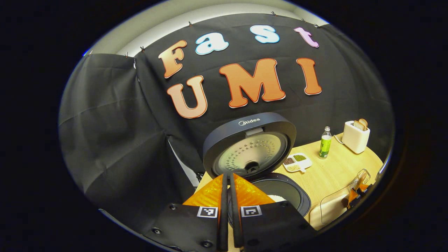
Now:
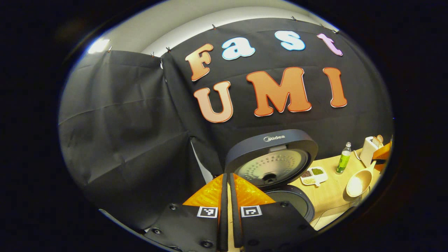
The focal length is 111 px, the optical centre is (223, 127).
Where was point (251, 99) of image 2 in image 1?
[224, 91]
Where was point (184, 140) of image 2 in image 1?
[162, 140]
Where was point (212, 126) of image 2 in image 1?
[187, 122]
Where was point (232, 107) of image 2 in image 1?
[206, 101]
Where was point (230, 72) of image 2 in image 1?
[203, 67]
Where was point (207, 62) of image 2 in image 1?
[180, 58]
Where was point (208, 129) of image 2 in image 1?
[184, 126]
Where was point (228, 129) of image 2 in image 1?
[204, 123]
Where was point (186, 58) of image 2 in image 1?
[159, 56]
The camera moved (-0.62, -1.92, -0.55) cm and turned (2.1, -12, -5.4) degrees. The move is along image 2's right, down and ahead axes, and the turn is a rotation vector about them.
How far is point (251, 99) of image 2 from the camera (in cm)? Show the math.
In image 1: (224, 91)
Lens distortion: too large to triangulate
Depth ≈ 65.8 cm
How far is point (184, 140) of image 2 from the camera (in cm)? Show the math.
In image 1: (162, 140)
Lens distortion: too large to triangulate
Depth ≈ 96.4 cm
